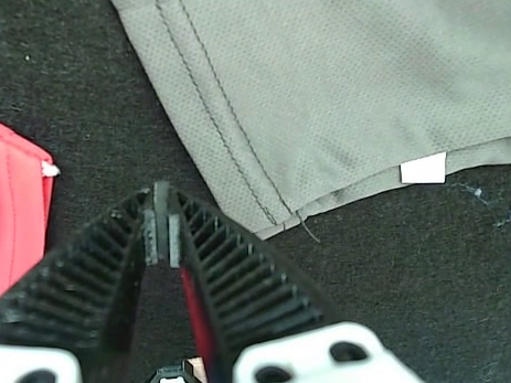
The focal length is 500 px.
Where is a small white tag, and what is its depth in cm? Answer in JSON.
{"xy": [423, 169], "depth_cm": 17.3}
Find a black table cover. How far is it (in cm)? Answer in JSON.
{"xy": [2, 38], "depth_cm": 14.4}
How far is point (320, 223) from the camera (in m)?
0.185
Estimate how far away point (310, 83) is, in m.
0.156
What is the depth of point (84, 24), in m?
0.144
